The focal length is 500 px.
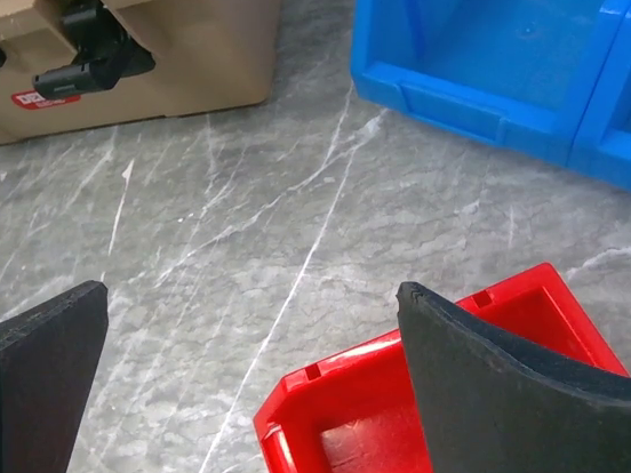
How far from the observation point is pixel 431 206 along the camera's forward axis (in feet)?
1.167

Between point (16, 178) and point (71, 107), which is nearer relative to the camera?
point (71, 107)

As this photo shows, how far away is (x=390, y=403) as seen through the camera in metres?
0.304

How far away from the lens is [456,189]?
1.166 feet

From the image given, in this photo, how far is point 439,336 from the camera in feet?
0.377

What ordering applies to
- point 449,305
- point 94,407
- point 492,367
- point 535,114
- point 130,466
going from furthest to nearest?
point 94,407 > point 130,466 > point 535,114 > point 449,305 > point 492,367

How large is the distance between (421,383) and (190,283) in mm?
288

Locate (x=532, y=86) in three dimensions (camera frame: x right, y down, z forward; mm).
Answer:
(154, -108, 369)

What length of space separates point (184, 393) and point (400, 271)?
17.6 cm

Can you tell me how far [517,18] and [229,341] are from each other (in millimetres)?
331

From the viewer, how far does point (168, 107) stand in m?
0.446

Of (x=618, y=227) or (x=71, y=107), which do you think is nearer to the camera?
(x=618, y=227)

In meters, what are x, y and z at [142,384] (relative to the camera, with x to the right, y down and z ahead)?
(-0.131, 0.112, 0.363)

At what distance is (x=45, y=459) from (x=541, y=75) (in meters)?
0.383

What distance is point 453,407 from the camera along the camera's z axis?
0.352ft

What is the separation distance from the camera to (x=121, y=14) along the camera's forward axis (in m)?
0.311

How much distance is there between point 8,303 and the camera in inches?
17.26

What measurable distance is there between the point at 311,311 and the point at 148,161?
227 millimetres

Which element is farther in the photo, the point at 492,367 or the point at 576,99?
the point at 576,99

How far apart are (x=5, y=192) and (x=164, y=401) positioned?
1.051 ft

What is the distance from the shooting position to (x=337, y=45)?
1.461 feet

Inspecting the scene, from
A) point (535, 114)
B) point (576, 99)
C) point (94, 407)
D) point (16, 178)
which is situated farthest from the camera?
point (16, 178)

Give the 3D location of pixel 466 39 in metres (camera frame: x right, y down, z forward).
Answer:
(0.119, -0.156, 0.402)
